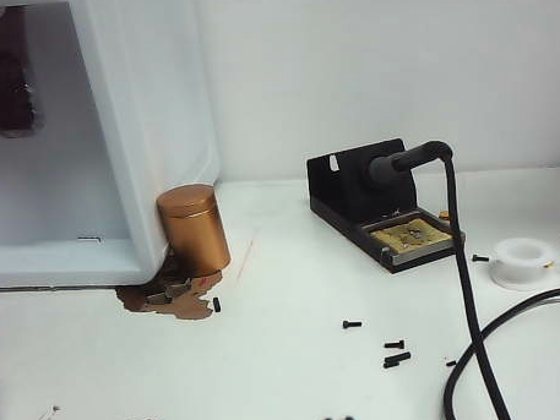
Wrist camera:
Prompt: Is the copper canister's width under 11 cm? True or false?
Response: True

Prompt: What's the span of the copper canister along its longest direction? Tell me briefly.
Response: I'd put the copper canister at 8 cm.

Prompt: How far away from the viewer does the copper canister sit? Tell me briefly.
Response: Maybe 45 cm.

